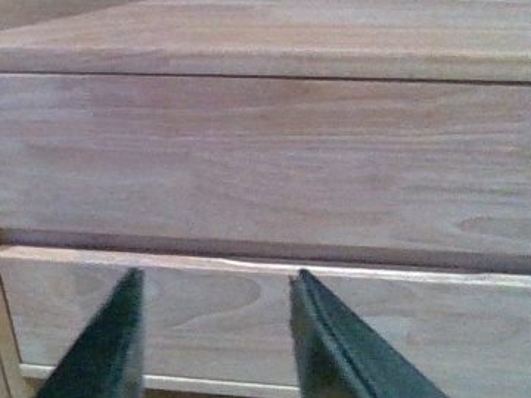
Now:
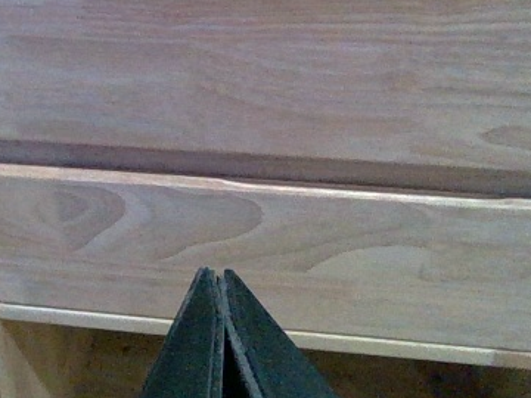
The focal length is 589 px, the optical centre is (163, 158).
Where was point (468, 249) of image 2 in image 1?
[449, 318]
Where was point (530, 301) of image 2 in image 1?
[509, 361]
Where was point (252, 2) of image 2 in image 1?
[245, 119]
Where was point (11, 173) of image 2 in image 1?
[31, 256]
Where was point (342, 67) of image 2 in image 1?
[328, 170]
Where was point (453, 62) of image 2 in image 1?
[428, 166]
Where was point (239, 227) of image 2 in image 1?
[240, 301]
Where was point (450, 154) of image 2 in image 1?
[429, 239]
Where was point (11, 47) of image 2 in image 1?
[29, 155]
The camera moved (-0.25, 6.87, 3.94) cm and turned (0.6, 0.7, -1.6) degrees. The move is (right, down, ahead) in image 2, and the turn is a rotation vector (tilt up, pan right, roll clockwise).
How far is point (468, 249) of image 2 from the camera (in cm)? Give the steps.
Match in image 1: (449, 318)
Lens distortion: small
Corrected for the turn = (449, 318) rotated by (-0.6, -0.7, 1.6) degrees = (436, 332)
Shift in y = 332 - 249 = 83 px
Pixels from centre = 332 - 158 = 174 px
Depth = (focal length * move down - pixels from centre * move ahead) / shift = (589 * 6.87 - 174 * 3.94) / 83 = (4046.43 - 685.56) / 83 = 3360.87 / 83 = 40.5 cm
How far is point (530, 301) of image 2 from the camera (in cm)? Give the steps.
Match in image 1: (509, 361)
Lens distortion: small
Corrected for the turn = (509, 361) rotated by (-0.6, -0.7, 1.6) degrees = (495, 376)
Shift in y = 376 - 301 = 75 px
Pixels from centre = 376 - 158 = 218 px
Depth = (focal length * move down - pixels from centre * move ahead) / shift = (589 * 6.87 - 218 * 3.94) / 75 = (4046.43 - 858.92) / 75 = 3187.51 / 75 = 42.5 cm
